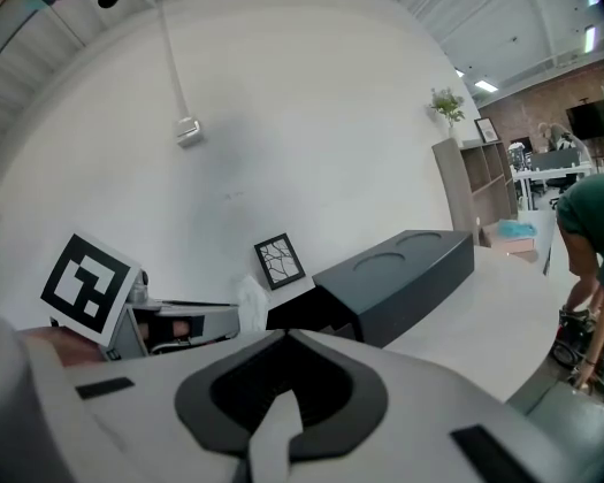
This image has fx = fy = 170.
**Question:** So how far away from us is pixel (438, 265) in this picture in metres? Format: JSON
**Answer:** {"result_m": 0.194}

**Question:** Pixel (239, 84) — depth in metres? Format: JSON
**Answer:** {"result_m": 0.478}

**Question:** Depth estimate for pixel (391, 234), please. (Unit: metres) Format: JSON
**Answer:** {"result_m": 0.649}

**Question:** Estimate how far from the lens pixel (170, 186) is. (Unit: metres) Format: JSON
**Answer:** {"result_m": 0.459}

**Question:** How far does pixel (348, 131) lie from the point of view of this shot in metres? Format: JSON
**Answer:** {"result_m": 0.582}

